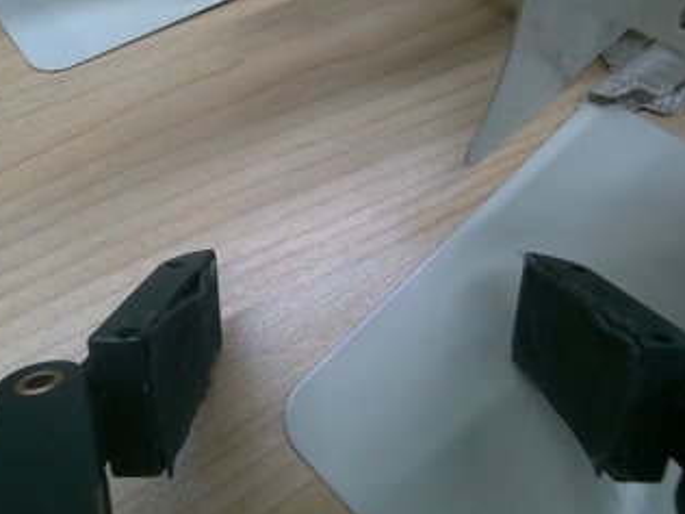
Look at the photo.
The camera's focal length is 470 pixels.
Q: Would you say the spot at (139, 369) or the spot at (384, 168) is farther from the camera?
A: The spot at (384, 168)
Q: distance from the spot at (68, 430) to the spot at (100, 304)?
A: 0.064 meters
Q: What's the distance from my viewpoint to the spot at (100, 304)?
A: 0.109 meters
